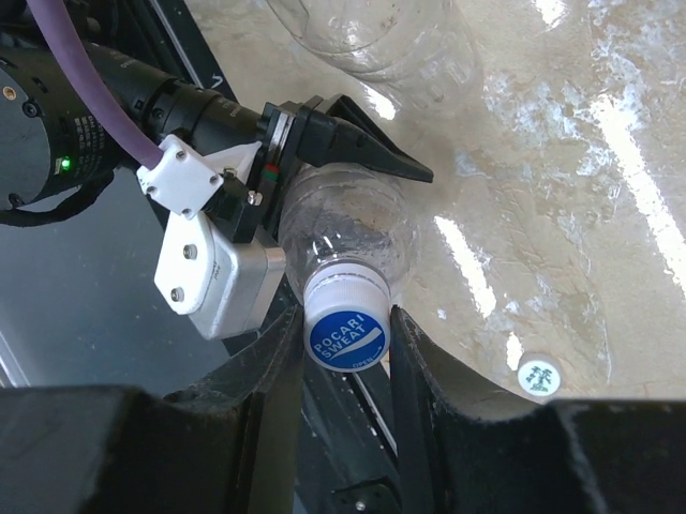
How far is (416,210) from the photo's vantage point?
32.6cm

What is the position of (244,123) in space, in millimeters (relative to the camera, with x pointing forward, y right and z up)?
(215, -54, 72)

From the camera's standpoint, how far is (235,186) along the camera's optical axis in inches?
5.76

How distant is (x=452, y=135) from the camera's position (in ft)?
0.989

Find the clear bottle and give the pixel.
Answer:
(353, 230)

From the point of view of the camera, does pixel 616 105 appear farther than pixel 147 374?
No

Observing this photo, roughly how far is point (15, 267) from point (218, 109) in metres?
0.507

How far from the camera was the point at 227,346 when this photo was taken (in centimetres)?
43.0

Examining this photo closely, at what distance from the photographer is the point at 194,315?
0.162m

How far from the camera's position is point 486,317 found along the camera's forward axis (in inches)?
12.70

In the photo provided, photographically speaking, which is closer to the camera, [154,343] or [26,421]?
[26,421]

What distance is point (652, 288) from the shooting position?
0.272 meters

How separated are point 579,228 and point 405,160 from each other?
129 millimetres

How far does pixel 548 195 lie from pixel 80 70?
270mm

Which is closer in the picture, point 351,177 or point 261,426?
point 261,426

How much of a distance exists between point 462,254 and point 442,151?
0.255ft

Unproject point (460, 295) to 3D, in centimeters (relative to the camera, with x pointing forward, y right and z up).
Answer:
(32.7, 8.4, -2.4)

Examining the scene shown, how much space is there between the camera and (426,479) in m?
0.065
